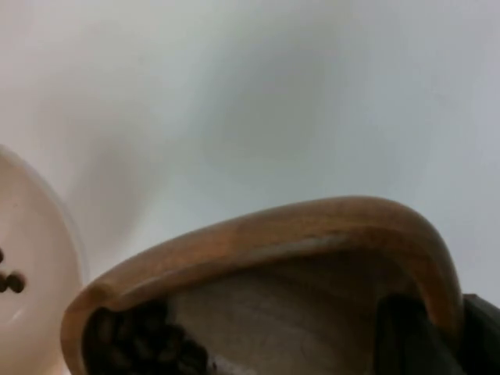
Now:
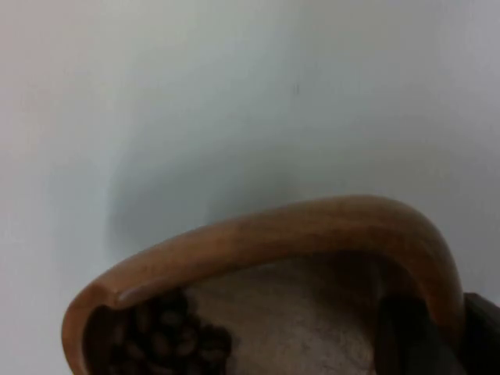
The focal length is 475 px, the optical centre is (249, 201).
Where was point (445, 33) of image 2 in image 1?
[427, 206]
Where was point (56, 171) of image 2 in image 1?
[243, 207]
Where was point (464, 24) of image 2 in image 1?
[436, 205]
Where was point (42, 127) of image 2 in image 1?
[244, 186]
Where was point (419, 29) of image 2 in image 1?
[417, 201]
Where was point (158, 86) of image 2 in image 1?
[300, 186]
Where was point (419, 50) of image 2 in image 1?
[415, 210]
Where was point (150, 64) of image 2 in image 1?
[300, 176]
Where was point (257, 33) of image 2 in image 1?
[350, 179]
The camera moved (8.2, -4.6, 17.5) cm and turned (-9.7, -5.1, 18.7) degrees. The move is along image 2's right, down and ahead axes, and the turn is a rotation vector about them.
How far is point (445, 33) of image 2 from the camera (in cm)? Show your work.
Same point in image 1: (427, 206)
Lens distortion: small
Corrected for the turn = (427, 206) rotated by (9.7, 5.1, -18.7) degrees = (459, 56)
Parallax in y = 56 − 33 = 23 px
Pixels from centre = 56 − 201 = -145 px
Depth = (focal length × move down − pixels from centre × move ahead) ÷ parallax = (475 × (-4.6) − (-145) × 17.5) ÷ 23 = (-2185 − (-2537.5)) ÷ 23 = 352.5 ÷ 23 = 15.3 cm
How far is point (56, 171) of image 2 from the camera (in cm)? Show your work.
Same point in image 1: (243, 207)
Lens distortion: small
Corrected for the turn = (243, 207) rotated by (9.7, 5.1, -18.7) degrees = (274, 122)
Parallax in x = 274 − 56 = 218 px
Pixels from centre = 274 − 249 = 25 px
Depth = (focal length × move right − pixels from centre × move ahead) ÷ parallax = (475 × 8.2 − 25 × 17.5) ÷ 218 = (3895 − 437.5) ÷ 218 = 3457.5 ÷ 218 = 15.9 cm
